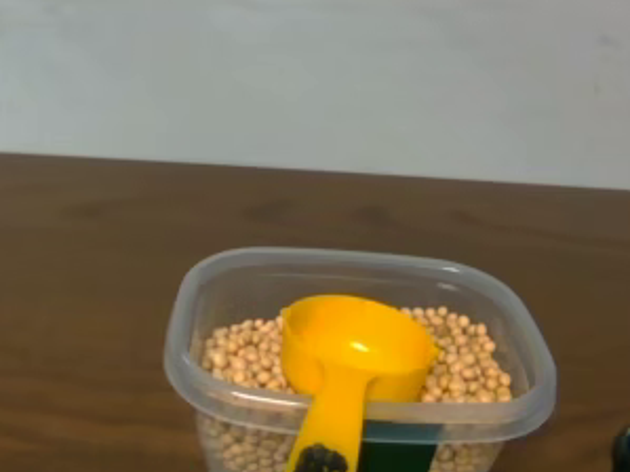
**Question:** Pixel (319, 327) and pixel (430, 253): which one is nearer to the camera?
**Answer:** pixel (319, 327)

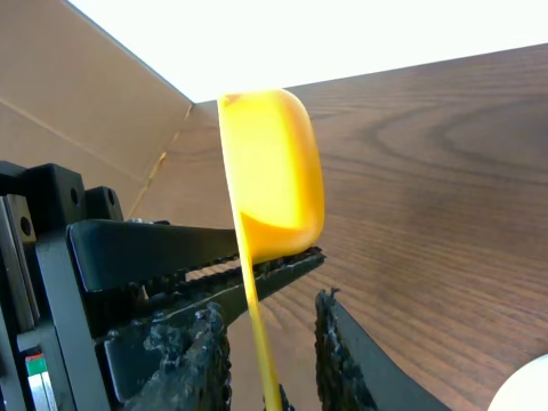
**Question:** Pixel (339, 179) and pixel (224, 202): which one is nearer to the camera?
**Answer:** pixel (339, 179)

